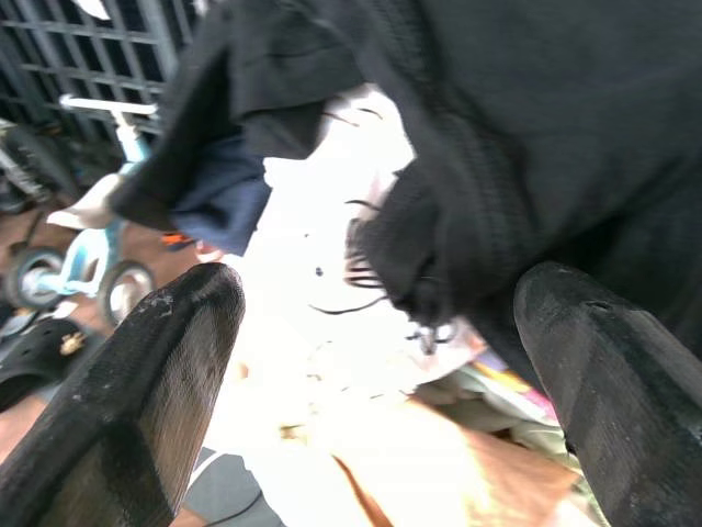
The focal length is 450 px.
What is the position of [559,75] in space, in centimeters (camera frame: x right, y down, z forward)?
(5.4, -5.0, 11.8)

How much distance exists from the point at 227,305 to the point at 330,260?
0.081m

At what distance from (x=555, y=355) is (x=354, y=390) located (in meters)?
0.114

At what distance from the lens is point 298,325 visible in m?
0.185

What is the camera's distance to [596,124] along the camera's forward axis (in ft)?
0.367

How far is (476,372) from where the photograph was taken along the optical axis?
0.204 m

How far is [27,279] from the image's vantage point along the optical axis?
1055mm

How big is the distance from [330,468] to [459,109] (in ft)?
0.573

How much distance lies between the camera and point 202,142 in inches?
8.43

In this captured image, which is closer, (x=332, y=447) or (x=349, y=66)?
(x=349, y=66)

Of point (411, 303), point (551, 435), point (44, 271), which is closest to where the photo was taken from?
point (411, 303)

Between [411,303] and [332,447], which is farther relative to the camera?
[332,447]

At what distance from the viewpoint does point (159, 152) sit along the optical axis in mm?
203

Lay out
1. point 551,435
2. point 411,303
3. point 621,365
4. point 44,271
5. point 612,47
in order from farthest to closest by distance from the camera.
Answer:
point 44,271, point 551,435, point 411,303, point 612,47, point 621,365

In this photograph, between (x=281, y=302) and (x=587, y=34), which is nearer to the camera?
(x=587, y=34)

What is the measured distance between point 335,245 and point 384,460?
10.0 cm

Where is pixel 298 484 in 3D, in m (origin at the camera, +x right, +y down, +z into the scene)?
(-0.030, 0.116, 0.238)

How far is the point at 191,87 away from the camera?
192mm

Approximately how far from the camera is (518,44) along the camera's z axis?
0.400 feet

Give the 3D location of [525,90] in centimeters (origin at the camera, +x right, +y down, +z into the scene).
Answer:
(4.6, -4.7, 12.1)

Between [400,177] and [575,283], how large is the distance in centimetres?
7.6

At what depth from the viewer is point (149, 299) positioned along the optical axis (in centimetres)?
7.5

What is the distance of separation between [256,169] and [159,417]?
0.567 feet
